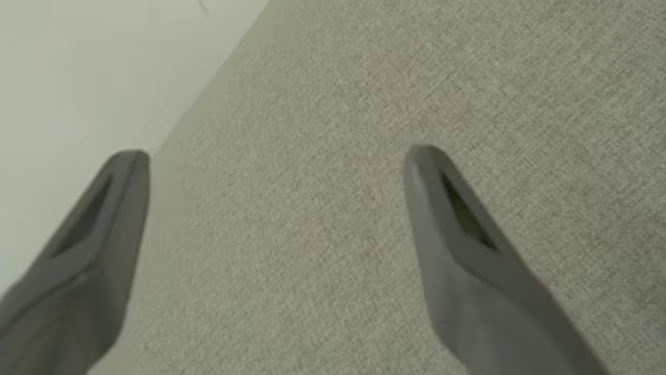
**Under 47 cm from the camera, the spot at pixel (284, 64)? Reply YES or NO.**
YES

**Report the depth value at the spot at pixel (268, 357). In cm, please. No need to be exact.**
roughly 26 cm

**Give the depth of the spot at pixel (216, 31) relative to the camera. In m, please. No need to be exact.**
roughly 0.64 m

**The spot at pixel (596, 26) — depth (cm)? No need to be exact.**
roughly 20 cm

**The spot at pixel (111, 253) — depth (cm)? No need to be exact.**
roughly 9 cm

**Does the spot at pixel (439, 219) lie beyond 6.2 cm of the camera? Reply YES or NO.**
YES

